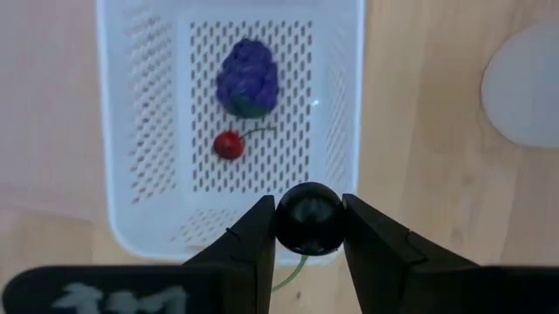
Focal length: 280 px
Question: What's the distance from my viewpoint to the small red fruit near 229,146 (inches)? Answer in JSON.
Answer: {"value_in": 9.2}

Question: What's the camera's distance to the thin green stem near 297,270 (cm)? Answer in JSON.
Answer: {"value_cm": 24.1}

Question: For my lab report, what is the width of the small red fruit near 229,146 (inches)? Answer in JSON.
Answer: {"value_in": 0.9}

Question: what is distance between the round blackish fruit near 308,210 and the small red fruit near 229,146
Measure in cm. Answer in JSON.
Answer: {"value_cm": 15.0}

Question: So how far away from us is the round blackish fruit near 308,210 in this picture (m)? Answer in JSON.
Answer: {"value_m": 0.096}

